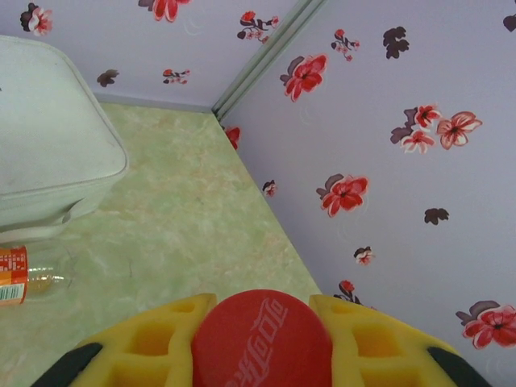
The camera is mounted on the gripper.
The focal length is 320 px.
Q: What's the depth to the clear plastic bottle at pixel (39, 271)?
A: 29.6 centimeters
